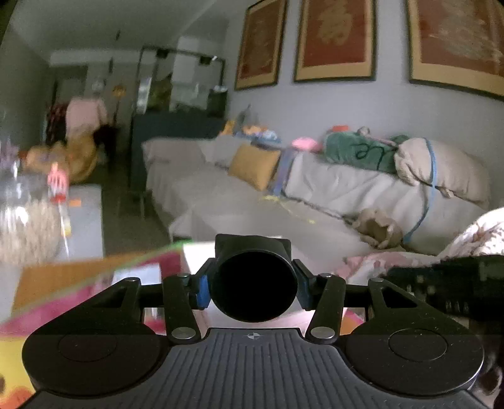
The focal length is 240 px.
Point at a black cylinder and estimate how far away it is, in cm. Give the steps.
Position in the image: (252, 282)
Endpoints: (212, 277), (297, 281)
Size in pixels = sqrt((297 - 212)**2 + (281 - 277)**2) = 85 px
Physical size ~ 4.5 cm
Distance from the camera = focal length * physical size / size in pixels = 240 * 4.5 / 85 = 12.7 cm
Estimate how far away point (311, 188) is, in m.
1.241
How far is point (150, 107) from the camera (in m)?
1.984
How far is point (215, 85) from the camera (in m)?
2.436
